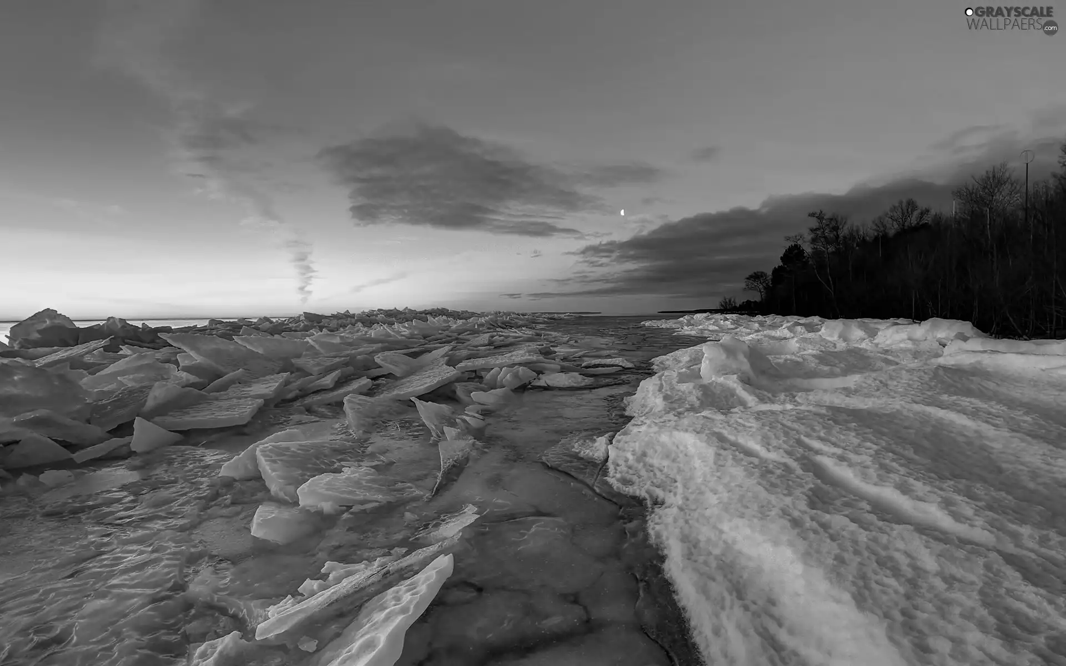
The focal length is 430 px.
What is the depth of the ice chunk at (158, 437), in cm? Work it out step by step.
Endpoints: (132, 435), (181, 435)
True span: about 25.2 cm
Span in pixels = 181 - 132 = 49 px
Distance = focal length * true span / span in pixels = 430 * 25.2 / 49 = 221.1 cm
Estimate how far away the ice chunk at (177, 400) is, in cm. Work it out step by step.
Endpoints: (140, 415), (206, 394)
True span: about 40.8 cm
Span in pixels = sqrt((206 - 140)^2 + (415 - 394)^2) = 69 px
Distance = focal length * true span / span in pixels = 430 * 40.8 / 69 = 254.3 cm
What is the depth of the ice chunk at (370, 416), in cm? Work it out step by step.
Endpoints: (343, 409), (404, 409)
True span: about 40.3 cm
Span in pixels = 404 - 343 = 61 px
Distance = focal length * true span / span in pixels = 430 * 40.3 / 61 = 284.1 cm
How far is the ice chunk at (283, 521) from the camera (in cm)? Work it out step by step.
Endpoints: (252, 519), (313, 529)
True span: about 20.3 cm
Span in pixels = sqrt((313 - 252)^2 + (529 - 519)^2) = 62 px
Distance = focal length * true span / span in pixels = 430 * 20.3 / 62 = 140.8 cm
